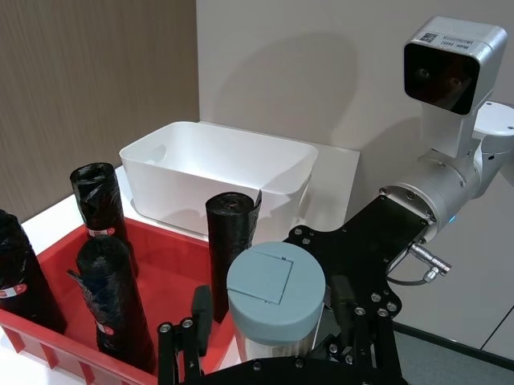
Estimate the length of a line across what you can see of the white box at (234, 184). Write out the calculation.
True span ≈ 28.3 cm
Endpoints: (122, 162), (301, 198)
Apparent span = √((301 - 122)² + (198 - 162)²) = 183 px
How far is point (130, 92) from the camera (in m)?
0.695
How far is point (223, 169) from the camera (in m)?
0.671
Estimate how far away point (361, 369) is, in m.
0.127
